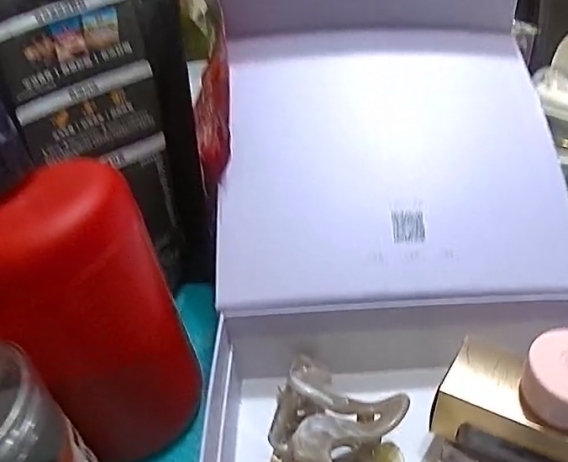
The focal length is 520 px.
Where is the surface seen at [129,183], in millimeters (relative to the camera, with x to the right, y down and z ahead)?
(-97, -33, 317)

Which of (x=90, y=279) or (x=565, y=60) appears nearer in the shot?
(x=90, y=279)

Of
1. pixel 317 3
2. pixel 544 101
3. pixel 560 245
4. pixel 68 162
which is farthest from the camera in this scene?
pixel 317 3

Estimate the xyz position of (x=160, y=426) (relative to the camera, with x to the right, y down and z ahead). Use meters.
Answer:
(-0.070, 0.105, 0.264)

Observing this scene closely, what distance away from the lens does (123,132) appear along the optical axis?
308 millimetres

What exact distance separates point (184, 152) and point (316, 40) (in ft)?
0.427

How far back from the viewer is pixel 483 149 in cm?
31.6

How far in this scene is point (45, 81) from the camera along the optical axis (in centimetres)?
27.7

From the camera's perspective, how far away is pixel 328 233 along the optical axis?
29.8cm

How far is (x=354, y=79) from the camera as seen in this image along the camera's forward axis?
13.75 inches

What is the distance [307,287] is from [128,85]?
0.166 metres

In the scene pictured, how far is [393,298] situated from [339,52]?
0.190 m

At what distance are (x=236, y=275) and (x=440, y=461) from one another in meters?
0.154

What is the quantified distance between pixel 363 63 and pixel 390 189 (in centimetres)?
10.8

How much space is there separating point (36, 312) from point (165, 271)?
15.2 cm

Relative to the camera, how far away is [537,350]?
0.211 metres

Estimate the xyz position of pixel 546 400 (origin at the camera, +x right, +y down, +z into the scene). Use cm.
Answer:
(11.4, 6.9, 19.4)

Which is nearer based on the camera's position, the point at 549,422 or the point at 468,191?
the point at 549,422

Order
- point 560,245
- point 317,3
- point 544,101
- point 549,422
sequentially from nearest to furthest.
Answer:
point 549,422 → point 560,245 → point 544,101 → point 317,3

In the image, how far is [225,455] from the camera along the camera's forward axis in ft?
0.796

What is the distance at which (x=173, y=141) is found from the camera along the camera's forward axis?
0.335 metres

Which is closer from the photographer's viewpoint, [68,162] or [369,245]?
[68,162]

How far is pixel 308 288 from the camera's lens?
0.284 m
